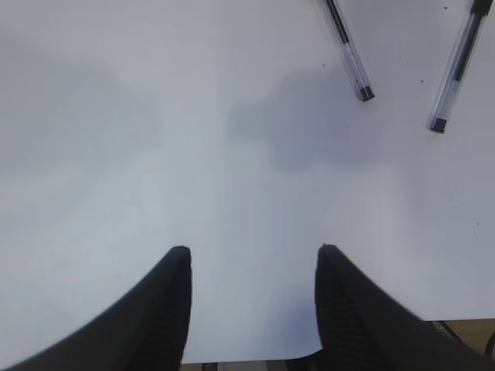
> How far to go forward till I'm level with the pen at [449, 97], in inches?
6.5
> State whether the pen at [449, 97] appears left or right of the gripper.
right
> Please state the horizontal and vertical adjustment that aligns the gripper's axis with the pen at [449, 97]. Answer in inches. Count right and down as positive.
(5.4, -1.0)
